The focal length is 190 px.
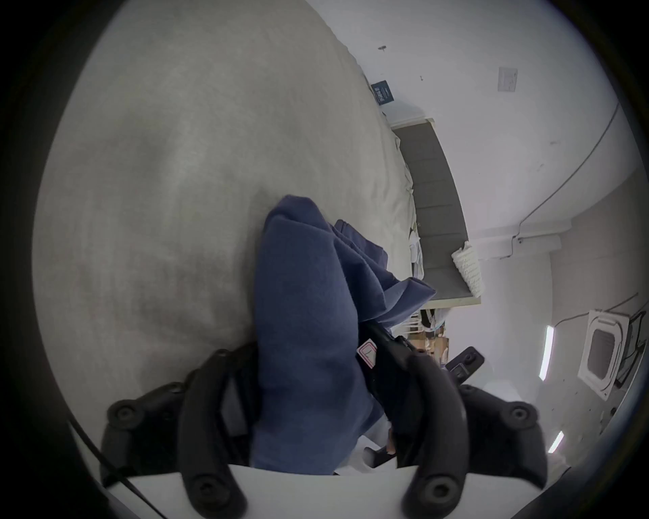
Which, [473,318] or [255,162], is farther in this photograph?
[473,318]

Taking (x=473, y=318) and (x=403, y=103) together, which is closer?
(x=403, y=103)

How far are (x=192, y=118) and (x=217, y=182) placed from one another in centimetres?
3.7

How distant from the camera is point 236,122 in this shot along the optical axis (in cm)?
8.3

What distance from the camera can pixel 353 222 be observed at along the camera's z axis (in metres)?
0.225

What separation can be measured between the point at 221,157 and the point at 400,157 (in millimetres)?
1061

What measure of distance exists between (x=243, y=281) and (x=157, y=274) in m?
0.043

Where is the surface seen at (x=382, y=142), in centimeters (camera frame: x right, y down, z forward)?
(18.6, -38.0, 52.6)

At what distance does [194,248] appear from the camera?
6.6cm

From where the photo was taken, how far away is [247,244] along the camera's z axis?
92 mm

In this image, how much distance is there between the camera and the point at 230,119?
7.9cm

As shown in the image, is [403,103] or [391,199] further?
[403,103]

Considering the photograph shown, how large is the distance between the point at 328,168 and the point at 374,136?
372 millimetres

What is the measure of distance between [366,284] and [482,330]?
4497 mm

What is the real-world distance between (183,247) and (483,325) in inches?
181.80

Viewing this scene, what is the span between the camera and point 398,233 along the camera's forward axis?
1.763 ft

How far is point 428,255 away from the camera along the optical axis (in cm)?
86.4

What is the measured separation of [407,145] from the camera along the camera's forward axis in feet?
3.219

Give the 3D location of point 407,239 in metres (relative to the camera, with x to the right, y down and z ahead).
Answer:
(0.311, -0.079, 0.683)

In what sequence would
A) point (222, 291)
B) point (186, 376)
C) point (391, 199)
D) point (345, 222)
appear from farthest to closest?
point (391, 199) → point (345, 222) → point (222, 291) → point (186, 376)

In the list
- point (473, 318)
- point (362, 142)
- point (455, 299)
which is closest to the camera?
point (362, 142)

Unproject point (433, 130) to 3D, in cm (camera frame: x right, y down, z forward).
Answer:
(69.3, -83.5, 91.6)

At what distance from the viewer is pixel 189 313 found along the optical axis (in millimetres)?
62
